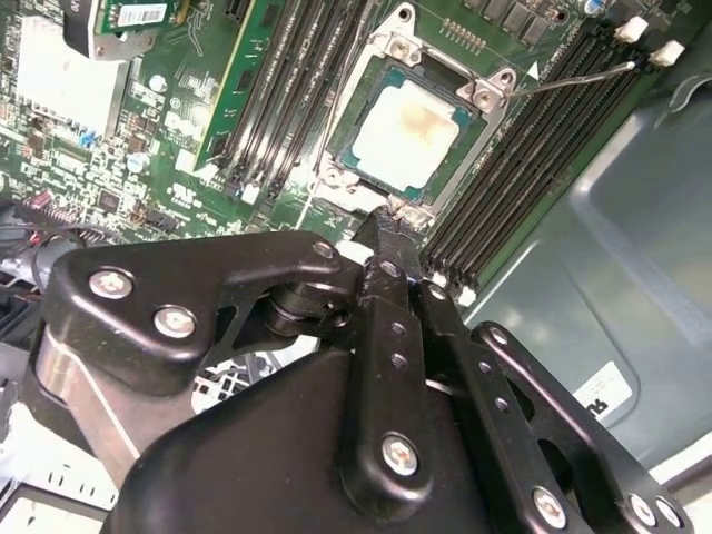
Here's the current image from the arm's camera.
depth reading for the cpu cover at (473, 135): 22cm
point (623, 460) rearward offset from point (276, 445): 3cm
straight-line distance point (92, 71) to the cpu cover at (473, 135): 19cm
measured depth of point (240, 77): 19cm
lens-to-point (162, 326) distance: 7cm
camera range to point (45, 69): 21cm
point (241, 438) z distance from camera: 6cm
